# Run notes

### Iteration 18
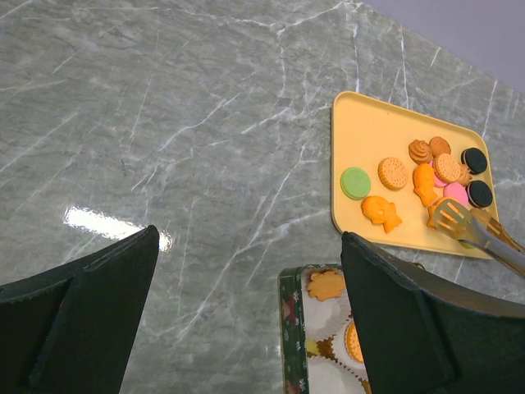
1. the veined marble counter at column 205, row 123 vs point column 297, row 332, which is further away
The veined marble counter at column 205, row 123
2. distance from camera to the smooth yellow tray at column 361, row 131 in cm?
47.5 cm
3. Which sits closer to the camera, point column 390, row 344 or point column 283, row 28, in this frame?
Point column 390, row 344

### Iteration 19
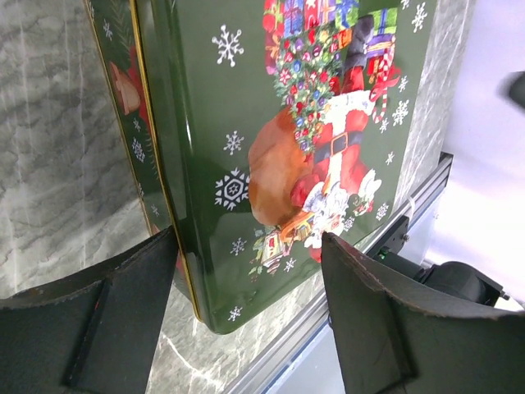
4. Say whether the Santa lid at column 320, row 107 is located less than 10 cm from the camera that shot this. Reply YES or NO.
NO
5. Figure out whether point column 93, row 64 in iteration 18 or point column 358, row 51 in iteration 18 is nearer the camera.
Point column 93, row 64 in iteration 18
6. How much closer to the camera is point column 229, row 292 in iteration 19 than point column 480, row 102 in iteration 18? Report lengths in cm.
44.9 cm
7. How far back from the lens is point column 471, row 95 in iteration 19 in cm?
53.2 cm
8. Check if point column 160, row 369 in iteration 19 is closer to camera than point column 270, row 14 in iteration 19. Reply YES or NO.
NO
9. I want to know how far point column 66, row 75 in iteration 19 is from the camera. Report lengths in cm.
12.6 cm
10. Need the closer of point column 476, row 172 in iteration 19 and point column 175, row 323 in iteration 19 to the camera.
Point column 175, row 323 in iteration 19
